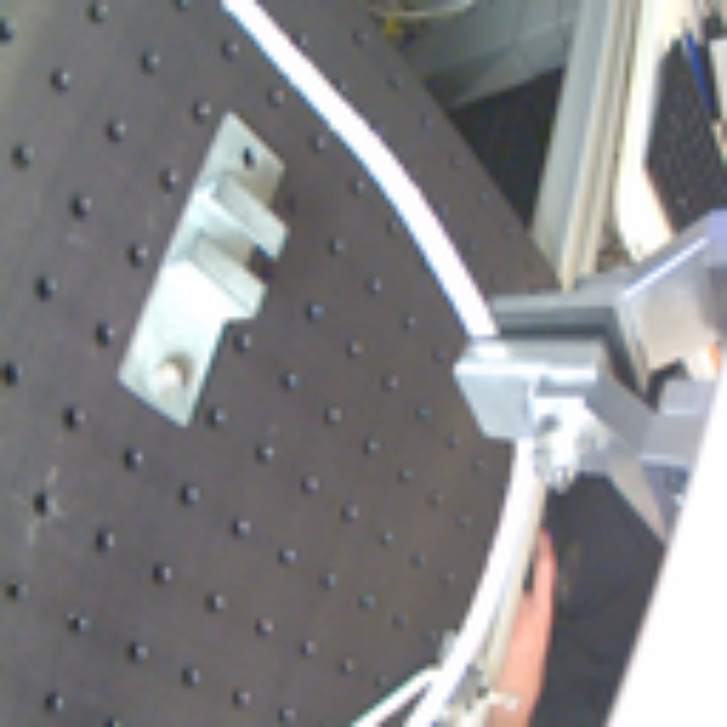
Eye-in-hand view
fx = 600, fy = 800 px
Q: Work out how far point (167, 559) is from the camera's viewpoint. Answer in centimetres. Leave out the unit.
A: 21.2
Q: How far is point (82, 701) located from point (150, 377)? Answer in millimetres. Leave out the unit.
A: 94
